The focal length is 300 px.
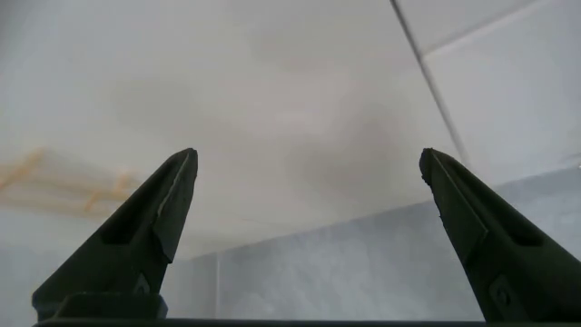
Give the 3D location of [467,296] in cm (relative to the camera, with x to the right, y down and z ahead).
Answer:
(35.1, 26.3, 57.9)

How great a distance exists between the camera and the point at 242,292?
0.901 m

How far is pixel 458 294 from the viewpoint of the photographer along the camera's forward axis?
1.936 ft

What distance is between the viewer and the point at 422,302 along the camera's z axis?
0.630 metres

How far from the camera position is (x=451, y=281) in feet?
1.962

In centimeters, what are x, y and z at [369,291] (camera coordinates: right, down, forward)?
(18.9, 30.1, 69.4)

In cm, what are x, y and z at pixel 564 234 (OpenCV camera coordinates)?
(47.1, 12.3, 50.5)

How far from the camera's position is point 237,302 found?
2.992 ft

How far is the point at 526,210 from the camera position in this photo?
0.545 metres

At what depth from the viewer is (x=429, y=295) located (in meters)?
0.621

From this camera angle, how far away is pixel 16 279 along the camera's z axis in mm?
542

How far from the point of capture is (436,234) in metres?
0.626
